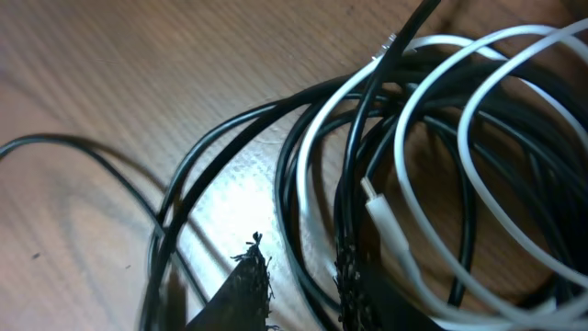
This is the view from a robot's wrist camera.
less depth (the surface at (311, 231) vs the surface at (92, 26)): The surface at (311, 231).
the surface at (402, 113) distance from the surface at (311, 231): 6.6 centimeters.
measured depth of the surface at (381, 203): 12.0 centimeters.
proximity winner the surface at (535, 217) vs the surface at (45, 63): The surface at (535, 217).
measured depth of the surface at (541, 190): 11.1 centimeters.
